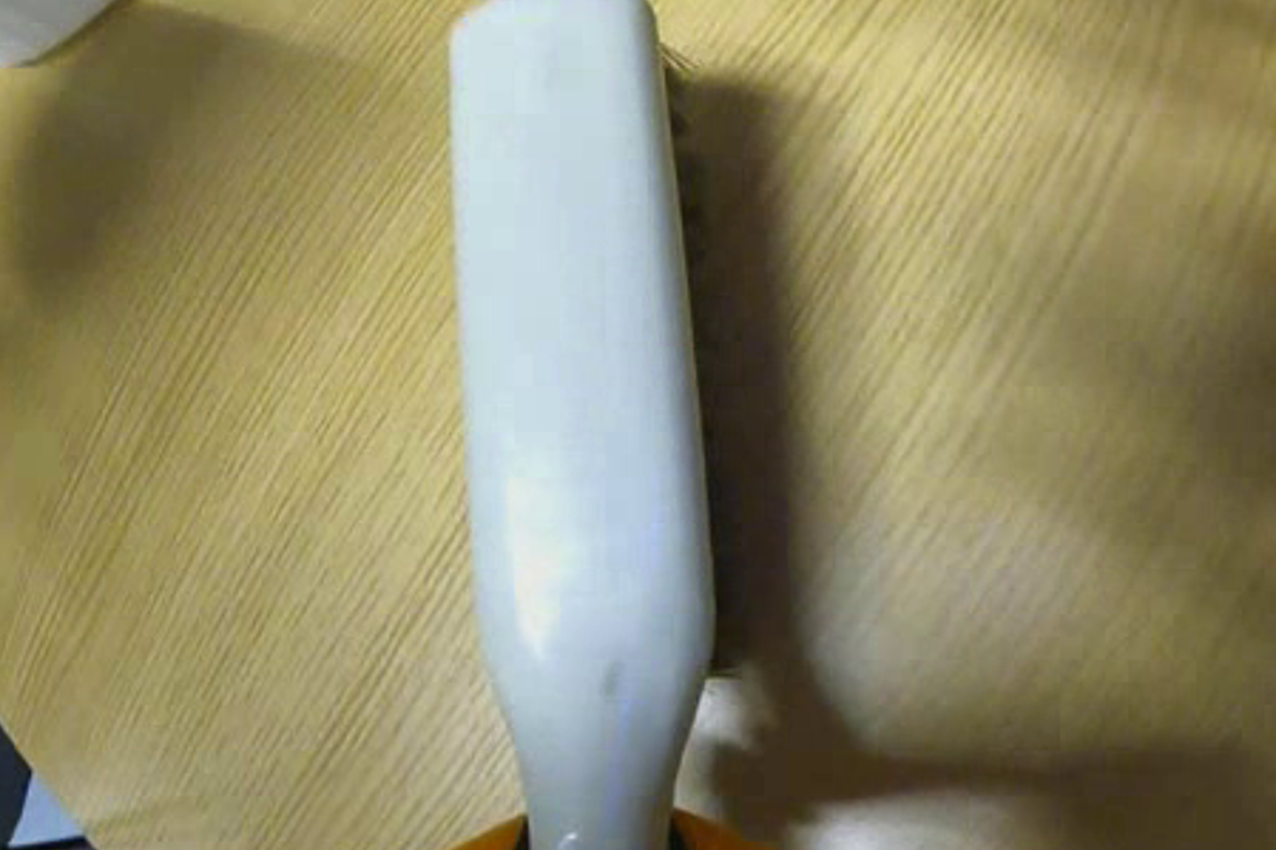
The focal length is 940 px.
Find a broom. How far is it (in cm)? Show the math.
Position in the image: (586, 379)
Edge pixels: (483, 660), (707, 645)
Size in the image = sqrt((707 - 483)^2 + (660 - 645)^2) = 225 px
Real size ≈ 2.8 cm
Depth = focal length * real size / size in the image = 940 * 2.8 / 225 = 11.7 cm
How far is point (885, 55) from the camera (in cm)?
14.0
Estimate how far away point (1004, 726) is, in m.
0.135
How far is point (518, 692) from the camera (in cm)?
11.5
